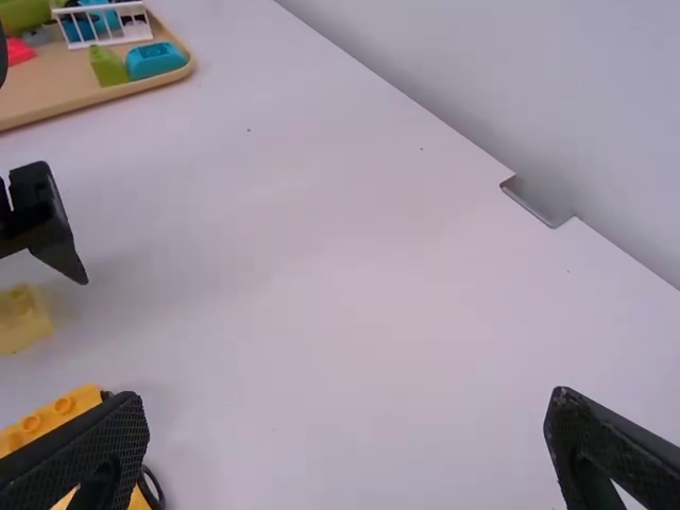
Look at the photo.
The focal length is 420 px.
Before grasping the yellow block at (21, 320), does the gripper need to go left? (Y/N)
Y
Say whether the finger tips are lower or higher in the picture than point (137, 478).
higher
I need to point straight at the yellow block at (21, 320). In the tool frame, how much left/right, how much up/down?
20.4cm to the left and 7.6cm down
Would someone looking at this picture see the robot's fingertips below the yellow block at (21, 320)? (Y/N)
Y
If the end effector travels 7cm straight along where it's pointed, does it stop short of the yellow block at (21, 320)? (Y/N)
Y
